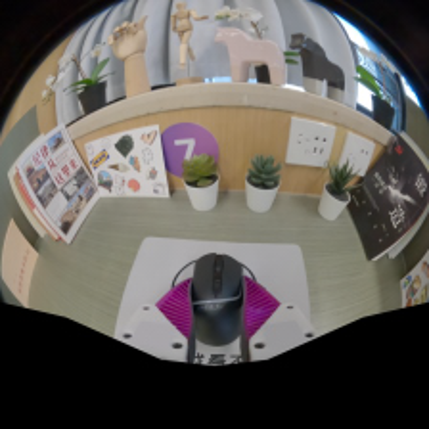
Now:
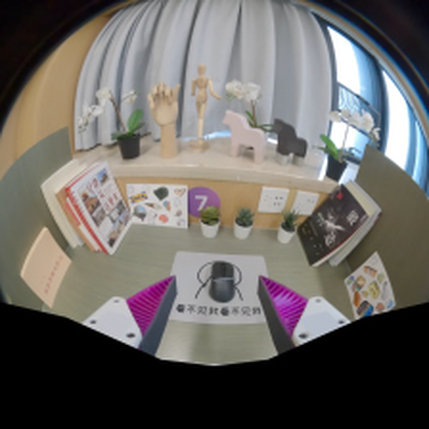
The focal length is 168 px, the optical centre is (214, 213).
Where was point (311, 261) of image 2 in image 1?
[370, 253]
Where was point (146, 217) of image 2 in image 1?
[113, 186]
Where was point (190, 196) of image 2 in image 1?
[166, 142]
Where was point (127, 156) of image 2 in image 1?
[88, 110]
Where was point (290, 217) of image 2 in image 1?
[341, 174]
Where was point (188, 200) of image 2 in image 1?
[164, 149]
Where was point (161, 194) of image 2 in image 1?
[125, 147]
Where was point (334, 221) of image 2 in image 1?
[399, 187]
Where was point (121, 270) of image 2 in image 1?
[73, 267]
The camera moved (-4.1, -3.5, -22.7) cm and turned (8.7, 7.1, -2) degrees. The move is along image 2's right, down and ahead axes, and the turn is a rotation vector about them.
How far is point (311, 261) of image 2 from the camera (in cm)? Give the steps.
In image 1: (370, 253)
Lens distortion: too large to triangulate
Estimated depth ≈ 44.1 cm
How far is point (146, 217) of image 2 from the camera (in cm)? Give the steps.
In image 1: (113, 186)
Lens distortion: too large to triangulate
Estimated depth ≈ 53.5 cm
